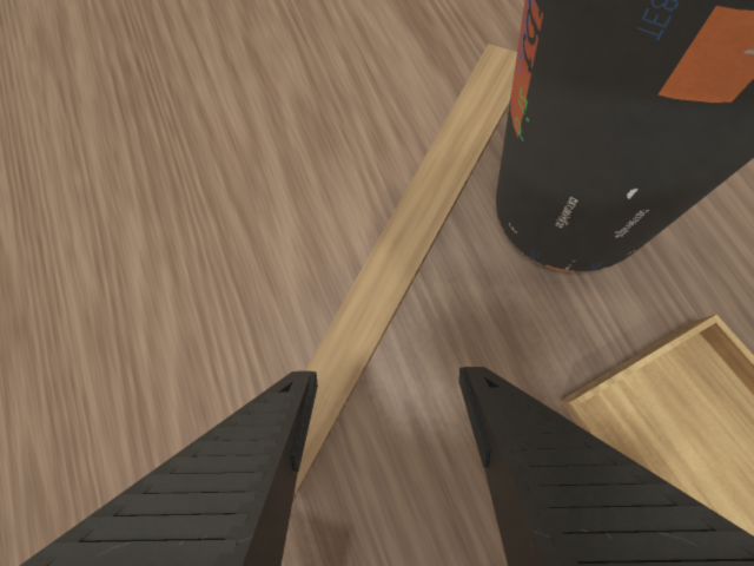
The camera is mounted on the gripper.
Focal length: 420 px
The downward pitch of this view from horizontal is 72°.
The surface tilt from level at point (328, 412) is 0°.
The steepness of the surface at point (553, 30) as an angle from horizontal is 90°.
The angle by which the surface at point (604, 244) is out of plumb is 0°.
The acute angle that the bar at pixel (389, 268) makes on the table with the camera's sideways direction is 60°.
